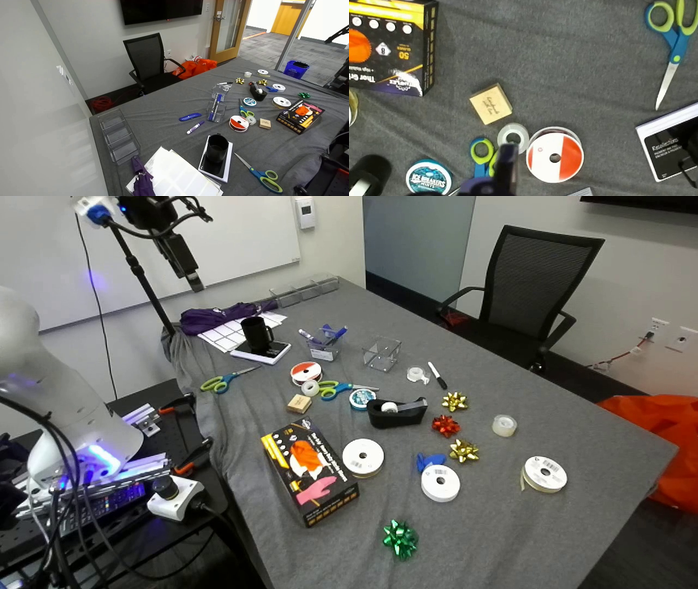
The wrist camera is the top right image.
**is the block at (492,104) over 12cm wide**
no

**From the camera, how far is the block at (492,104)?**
53.0cm

